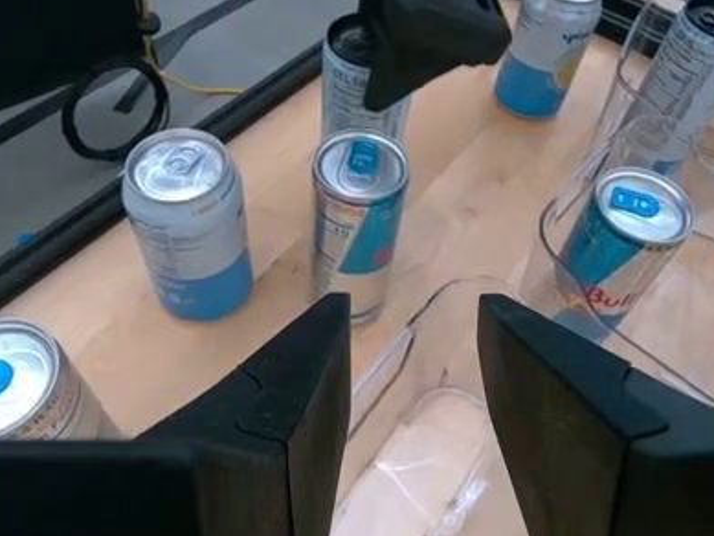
Which side edge of the image does the blue aluminium can at pixel [558, 17] fail to be nearer to than the soda can at pixel [184, 182], left or right?
A) left
B) right

A) left

If the box drawn around the blue aluminium can at pixel [558, 17] is expanded until it covers the soda can at pixel [184, 182] too, which vertical edge of the box stays where it was, the left or right one?
A) right
B) left

A) right

Would the soda can at pixel [184, 182] need a longer hook than the blue aluminium can at pixel [558, 17] to pull it in to the camera?
A) yes
B) no

B) no

